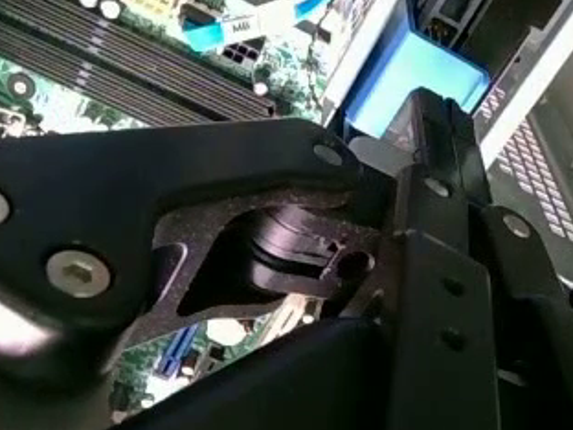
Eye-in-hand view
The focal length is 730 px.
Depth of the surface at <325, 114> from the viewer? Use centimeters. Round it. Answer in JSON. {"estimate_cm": 18}
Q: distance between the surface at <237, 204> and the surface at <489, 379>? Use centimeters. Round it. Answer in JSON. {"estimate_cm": 4}
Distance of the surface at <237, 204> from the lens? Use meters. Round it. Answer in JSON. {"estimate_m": 0.10}
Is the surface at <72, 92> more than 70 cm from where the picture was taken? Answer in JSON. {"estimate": false}
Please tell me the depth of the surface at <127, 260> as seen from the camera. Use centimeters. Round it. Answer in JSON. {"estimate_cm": 8}
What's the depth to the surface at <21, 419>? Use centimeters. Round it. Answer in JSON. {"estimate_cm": 7}
